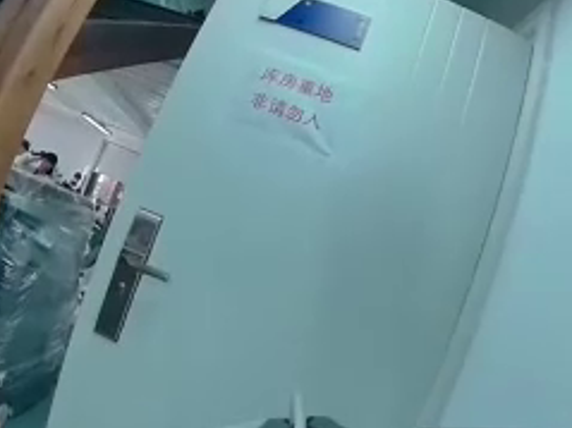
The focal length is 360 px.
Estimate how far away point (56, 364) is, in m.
1.675
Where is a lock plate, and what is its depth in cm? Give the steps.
Pixel: (130, 278)
Opposite edges: (117, 340), (159, 215)
Size in the image = sqrt((159 - 117)**2 + (340 - 215)**2) = 132 px
Real size ~ 32.2 cm
Distance = focal length * real size / size in the image = 360 * 32.2 / 132 = 87.8 cm
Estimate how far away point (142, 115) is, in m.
3.524
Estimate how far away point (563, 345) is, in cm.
49.9
